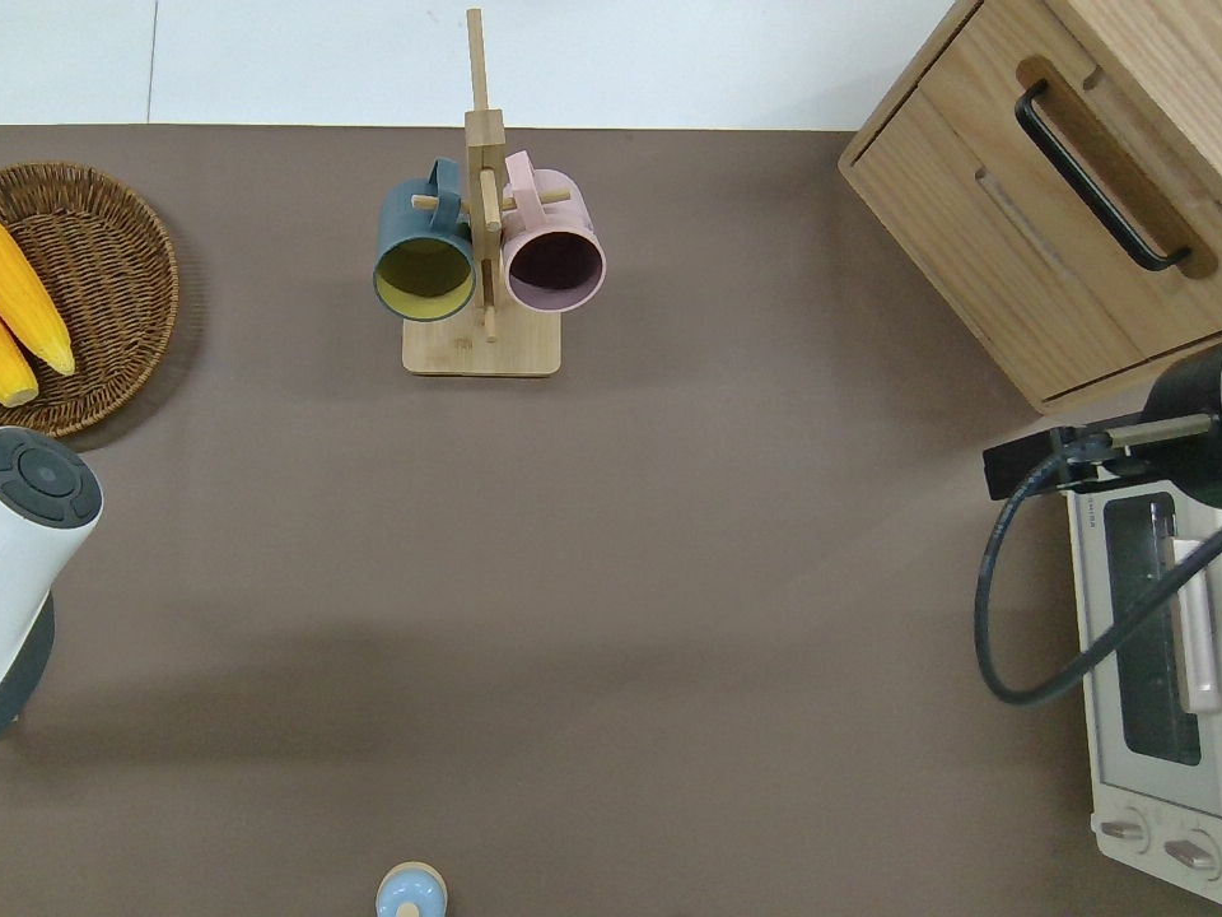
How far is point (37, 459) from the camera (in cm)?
47.7
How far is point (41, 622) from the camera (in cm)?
47.7
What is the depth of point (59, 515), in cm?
46.5
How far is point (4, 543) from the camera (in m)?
0.446
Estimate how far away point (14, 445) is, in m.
0.470
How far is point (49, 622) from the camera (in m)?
0.486
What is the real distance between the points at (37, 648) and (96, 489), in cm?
9.0
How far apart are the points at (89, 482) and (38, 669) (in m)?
0.103
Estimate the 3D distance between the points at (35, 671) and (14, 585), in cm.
5.0
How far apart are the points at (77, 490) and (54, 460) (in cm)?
2.1
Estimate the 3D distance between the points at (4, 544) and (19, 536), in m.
0.008
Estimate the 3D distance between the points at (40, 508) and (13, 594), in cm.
4.5
